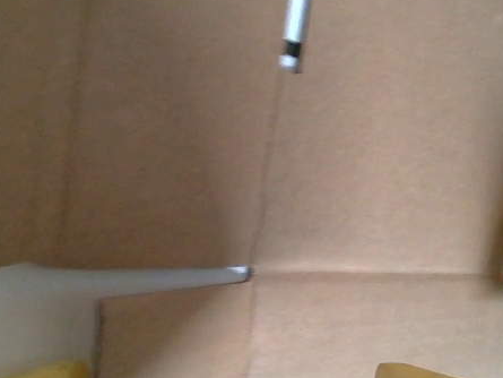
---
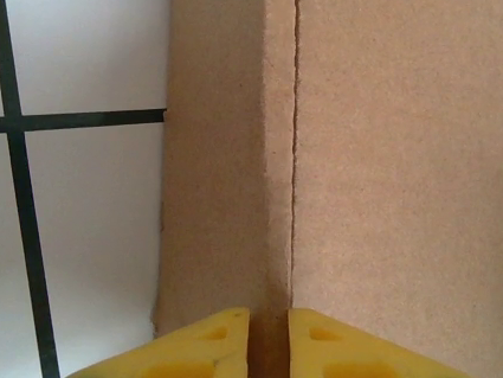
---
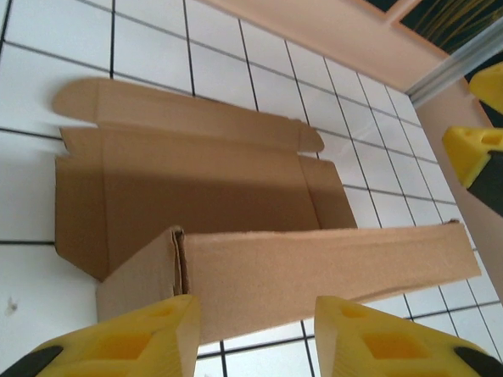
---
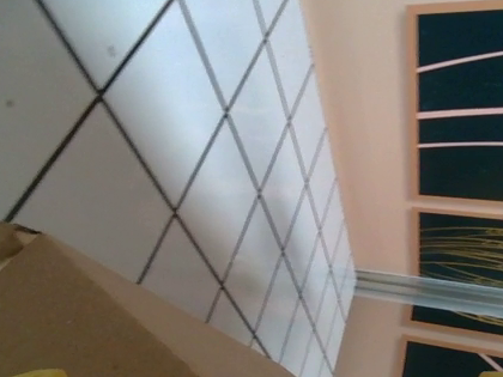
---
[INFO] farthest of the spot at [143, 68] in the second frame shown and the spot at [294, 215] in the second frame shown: The spot at [143, 68] in the second frame shown
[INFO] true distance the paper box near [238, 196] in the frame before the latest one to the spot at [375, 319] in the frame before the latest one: 32.0 cm
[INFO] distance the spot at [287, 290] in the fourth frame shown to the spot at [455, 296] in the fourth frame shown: 50.0 cm
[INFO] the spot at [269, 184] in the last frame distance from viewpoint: 47.1 cm
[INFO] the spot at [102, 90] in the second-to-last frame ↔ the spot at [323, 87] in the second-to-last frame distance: 40.0 cm
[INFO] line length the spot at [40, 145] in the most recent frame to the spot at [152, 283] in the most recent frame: 12.2 cm
